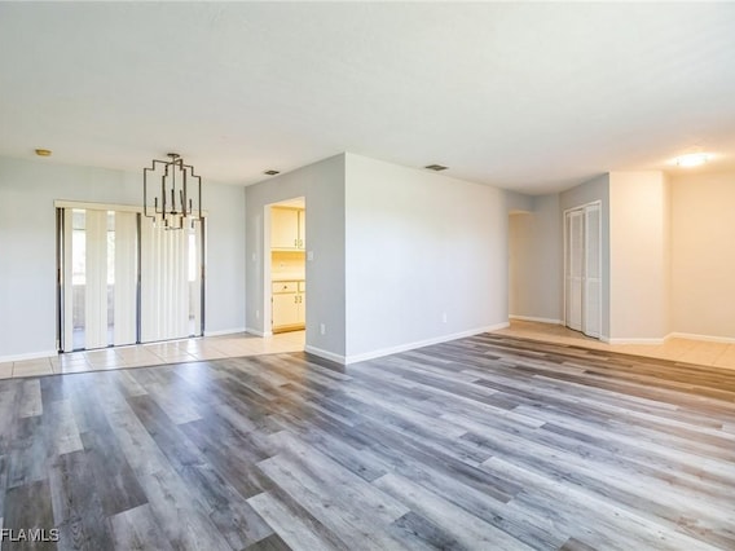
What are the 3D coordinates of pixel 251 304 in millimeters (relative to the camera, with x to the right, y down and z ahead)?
(-2051, 520, 7120)

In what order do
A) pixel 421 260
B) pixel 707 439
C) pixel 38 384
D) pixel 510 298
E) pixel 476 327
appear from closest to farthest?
1. pixel 707 439
2. pixel 38 384
3. pixel 421 260
4. pixel 476 327
5. pixel 510 298

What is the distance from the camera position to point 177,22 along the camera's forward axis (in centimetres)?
221

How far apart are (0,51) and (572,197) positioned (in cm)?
751

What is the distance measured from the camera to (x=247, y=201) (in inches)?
281

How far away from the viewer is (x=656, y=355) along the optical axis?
5.16 meters

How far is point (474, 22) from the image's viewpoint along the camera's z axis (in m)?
2.16

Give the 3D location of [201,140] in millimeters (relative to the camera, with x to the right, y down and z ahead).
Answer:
(-1771, -1445, 4301)

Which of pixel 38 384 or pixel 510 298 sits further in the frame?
pixel 510 298

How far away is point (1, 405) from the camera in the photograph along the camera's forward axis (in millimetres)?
3556

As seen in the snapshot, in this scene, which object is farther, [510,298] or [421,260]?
[510,298]

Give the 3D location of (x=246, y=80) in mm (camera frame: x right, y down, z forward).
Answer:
(-869, -1406, 2891)

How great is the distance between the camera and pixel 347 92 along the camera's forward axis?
3082 millimetres

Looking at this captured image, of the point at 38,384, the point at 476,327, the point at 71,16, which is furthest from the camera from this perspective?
the point at 476,327

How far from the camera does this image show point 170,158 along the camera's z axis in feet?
16.8

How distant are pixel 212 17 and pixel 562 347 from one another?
5688 mm

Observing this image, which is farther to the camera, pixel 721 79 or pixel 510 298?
pixel 510 298

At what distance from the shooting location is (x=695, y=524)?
1826 mm

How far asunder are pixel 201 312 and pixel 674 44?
6.80m

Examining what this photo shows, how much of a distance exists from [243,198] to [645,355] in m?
6.75

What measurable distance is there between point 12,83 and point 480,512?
420 centimetres

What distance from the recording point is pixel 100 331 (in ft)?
19.3

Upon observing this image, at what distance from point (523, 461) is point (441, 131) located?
3063mm
